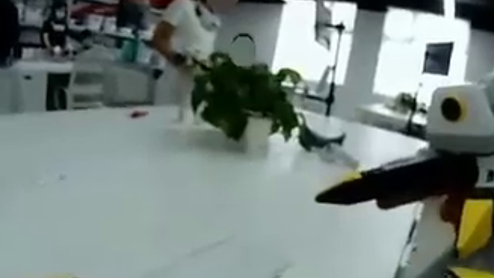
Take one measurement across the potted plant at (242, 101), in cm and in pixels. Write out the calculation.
Real span ≈ 31.6 cm
Edge pixels: (194, 90), (296, 114)
Span in the image = √((296 − 194)² + (114 − 90)²) = 105 px
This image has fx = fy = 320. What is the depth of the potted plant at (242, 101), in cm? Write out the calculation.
Depth = focal length × real span ÷ span in the image = 320 × 31.6 ÷ 105 = 96.3 cm
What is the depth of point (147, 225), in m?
0.470
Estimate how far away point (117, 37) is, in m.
4.427
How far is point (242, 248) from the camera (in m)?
0.466
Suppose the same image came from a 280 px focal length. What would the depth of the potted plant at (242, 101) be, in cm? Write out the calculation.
Depth = focal length × real span ÷ span in the image = 280 × 31.6 ÷ 105 = 84.3 cm
